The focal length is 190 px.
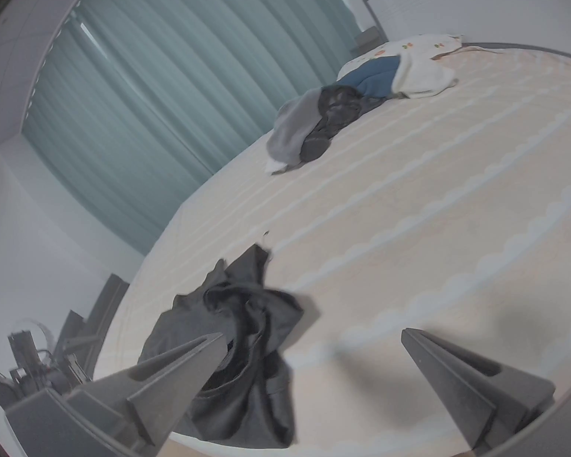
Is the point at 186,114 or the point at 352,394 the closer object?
the point at 352,394

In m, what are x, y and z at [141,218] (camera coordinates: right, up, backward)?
(-1.650, 0.125, -1.946)

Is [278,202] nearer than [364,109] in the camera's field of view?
Yes

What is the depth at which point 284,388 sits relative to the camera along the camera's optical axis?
122 millimetres

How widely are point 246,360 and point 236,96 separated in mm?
1662

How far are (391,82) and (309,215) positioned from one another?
378mm

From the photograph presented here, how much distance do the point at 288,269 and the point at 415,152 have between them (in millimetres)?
226

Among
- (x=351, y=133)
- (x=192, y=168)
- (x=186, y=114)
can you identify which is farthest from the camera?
(x=192, y=168)

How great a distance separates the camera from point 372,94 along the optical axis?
1.310 feet

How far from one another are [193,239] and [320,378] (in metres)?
0.556

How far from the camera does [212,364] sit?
0.251 feet

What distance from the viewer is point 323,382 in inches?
4.46

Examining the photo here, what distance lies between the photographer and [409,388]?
3.06 inches

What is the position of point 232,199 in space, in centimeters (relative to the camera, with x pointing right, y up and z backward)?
(-16.0, 8.5, -57.1)

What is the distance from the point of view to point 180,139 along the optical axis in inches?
58.39

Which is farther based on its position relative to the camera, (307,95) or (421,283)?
(307,95)

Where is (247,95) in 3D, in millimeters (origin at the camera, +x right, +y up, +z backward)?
(-313, 1013, -1318)

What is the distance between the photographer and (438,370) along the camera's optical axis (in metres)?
0.047

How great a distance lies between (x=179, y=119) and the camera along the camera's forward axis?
1383 millimetres

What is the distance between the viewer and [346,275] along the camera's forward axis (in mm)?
166

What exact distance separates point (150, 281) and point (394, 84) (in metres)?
0.949

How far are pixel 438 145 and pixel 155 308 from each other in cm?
67.2

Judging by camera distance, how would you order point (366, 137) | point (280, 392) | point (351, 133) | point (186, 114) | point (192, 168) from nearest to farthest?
point (280, 392) → point (366, 137) → point (351, 133) → point (186, 114) → point (192, 168)
